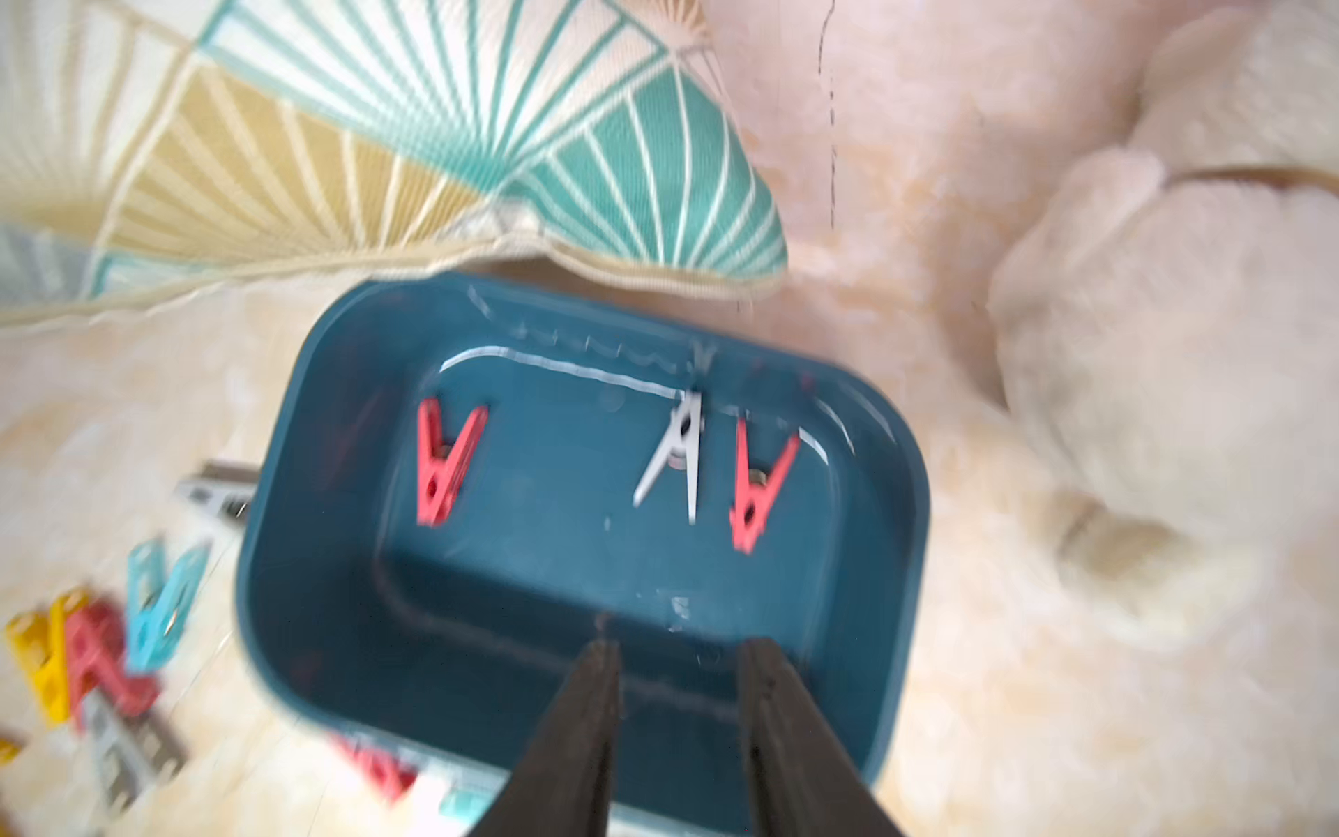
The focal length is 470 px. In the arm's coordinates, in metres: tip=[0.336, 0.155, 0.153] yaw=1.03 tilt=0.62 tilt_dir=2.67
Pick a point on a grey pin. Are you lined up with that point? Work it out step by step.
Grey pin: at (676, 457)
Where the gripper would land if it went straight down: (689, 570)
Gap right in the image ≈ -0.007 m
Gap up in the image ≈ 0.051 m
Image right, in the arm's axes = (cos(yaw), sin(yaw)) = (cos(1.03), sin(1.03)) = (0.515, 0.857)
Image up, in the arm's axes = (-sin(yaw), cos(yaw)) = (-0.857, 0.515)
Move = gap right × image right + gap up × image up = -0.007 × (0.515, 0.857) + 0.051 × (-0.857, 0.515) = (-0.047, 0.020) m
New position = tip + move = (0.336, 0.155) + (-0.047, 0.020) = (0.289, 0.175) m
Length of the move = √((-0.047)² + 0.020²) = 0.051 m
Lined up (within 0.02 m)? 0.051 ≥ 0.02, so no
